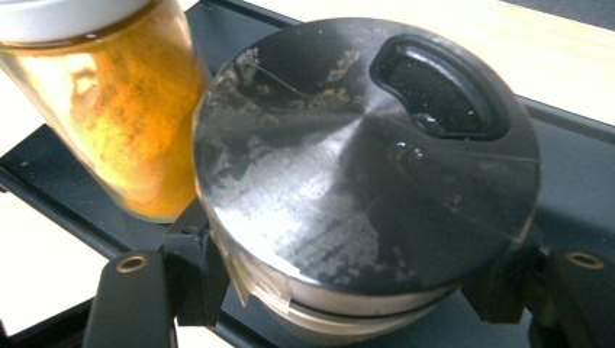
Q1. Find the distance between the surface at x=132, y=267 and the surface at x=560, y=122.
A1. 27 centimetres

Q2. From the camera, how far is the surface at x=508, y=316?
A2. 8 centimetres

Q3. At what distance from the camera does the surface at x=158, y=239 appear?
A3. 17 centimetres

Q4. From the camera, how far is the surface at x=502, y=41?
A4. 27 centimetres

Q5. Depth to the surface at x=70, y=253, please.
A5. 18 centimetres

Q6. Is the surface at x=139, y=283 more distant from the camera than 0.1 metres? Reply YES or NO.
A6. NO

